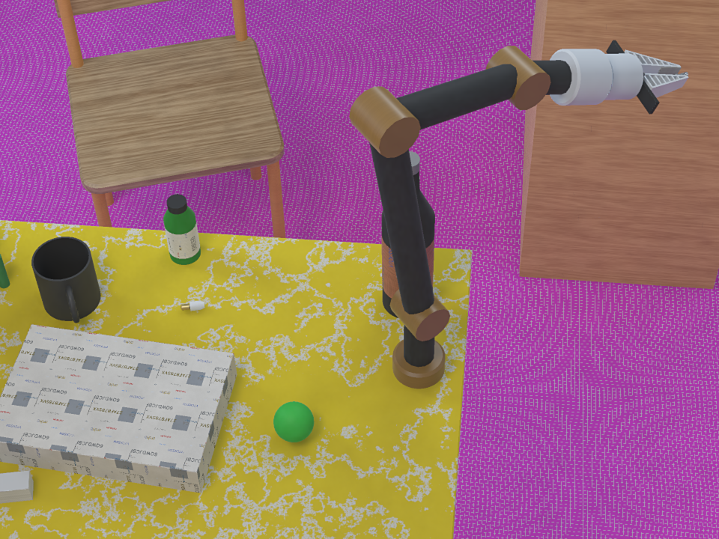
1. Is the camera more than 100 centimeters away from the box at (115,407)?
yes
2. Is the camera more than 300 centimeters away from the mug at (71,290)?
no
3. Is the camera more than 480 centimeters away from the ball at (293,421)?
no
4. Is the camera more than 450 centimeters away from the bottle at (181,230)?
no
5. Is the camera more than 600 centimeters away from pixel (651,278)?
no
